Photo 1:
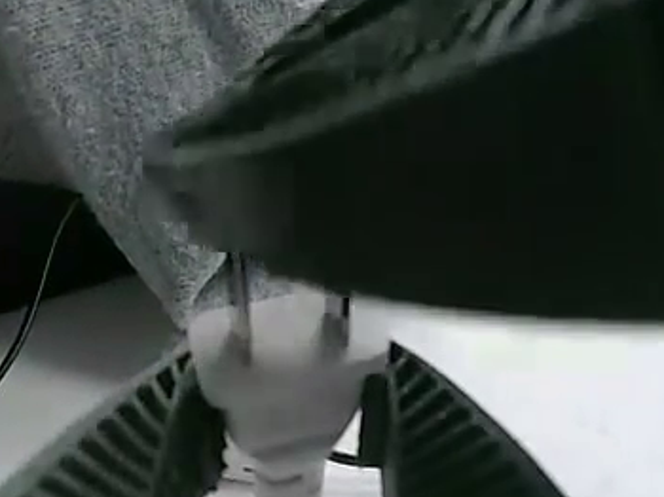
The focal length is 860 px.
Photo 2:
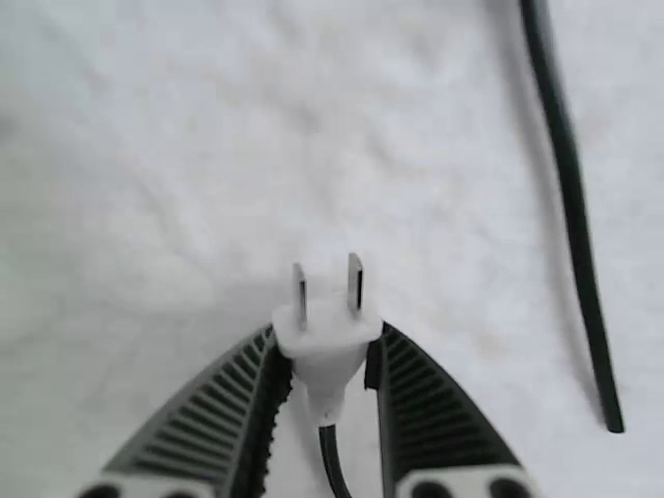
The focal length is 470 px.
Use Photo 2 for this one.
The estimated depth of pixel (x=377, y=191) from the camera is 12 centimeters.
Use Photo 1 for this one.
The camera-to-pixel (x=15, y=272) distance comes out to 44 centimeters.
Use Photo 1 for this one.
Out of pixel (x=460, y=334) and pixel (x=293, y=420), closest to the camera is pixel (x=293, y=420).
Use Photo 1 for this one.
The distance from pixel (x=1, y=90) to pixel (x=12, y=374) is 12 centimeters.
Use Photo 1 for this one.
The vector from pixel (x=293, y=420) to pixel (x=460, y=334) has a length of 29 centimeters.
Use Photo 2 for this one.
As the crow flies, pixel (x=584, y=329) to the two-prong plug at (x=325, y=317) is 8 centimeters.
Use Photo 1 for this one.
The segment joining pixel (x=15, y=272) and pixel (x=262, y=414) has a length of 36 centimeters.
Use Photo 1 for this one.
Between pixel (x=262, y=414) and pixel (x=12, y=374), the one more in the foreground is pixel (x=262, y=414).
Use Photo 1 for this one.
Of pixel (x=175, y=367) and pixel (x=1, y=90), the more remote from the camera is pixel (x=1, y=90).
